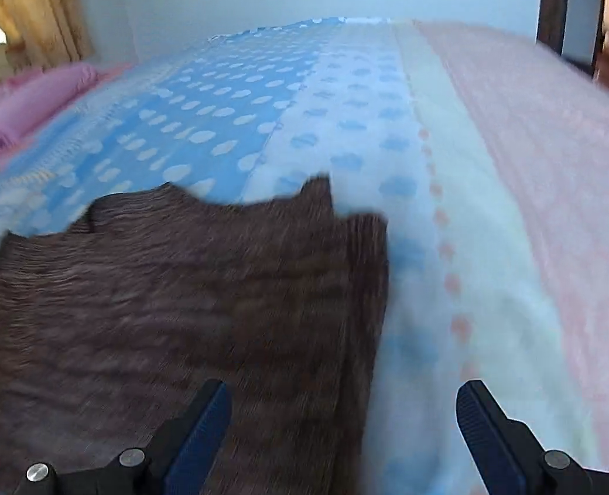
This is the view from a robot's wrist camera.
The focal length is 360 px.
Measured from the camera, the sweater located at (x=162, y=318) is 21.2 cm away.
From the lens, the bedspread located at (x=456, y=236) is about 23.4 cm away.
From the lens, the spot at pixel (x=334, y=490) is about 13.0 cm away.
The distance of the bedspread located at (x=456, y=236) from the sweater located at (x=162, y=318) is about 20.3 cm.
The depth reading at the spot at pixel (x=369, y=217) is 24.3 cm.
